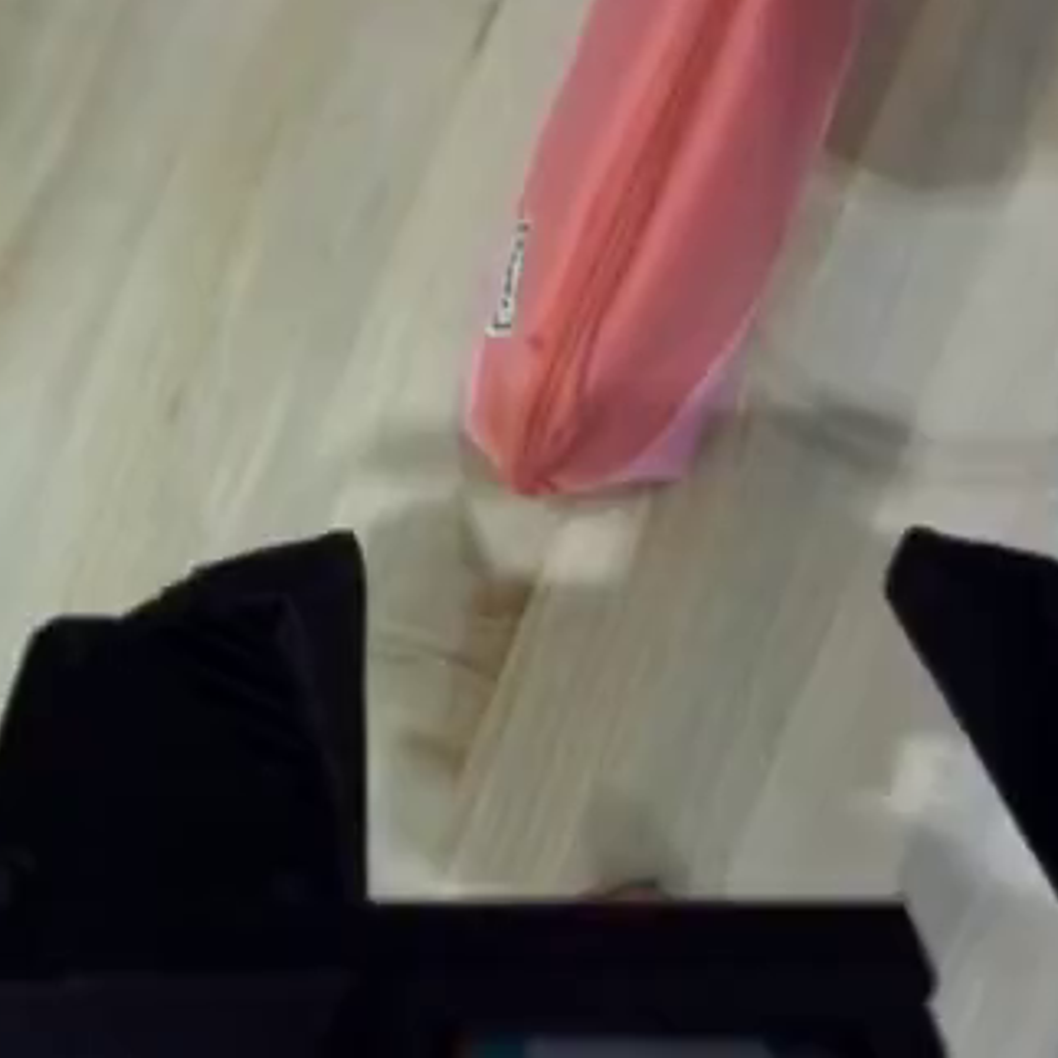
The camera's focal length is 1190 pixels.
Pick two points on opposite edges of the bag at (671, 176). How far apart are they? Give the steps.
True size ≈ 7.9 cm
Edges: (545, 127), (786, 221)
Size in pixels = √((786 - 545)² + (221 - 127)²) = 259 px
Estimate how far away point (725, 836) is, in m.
0.39
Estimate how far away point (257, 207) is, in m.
0.44
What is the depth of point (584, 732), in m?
0.40
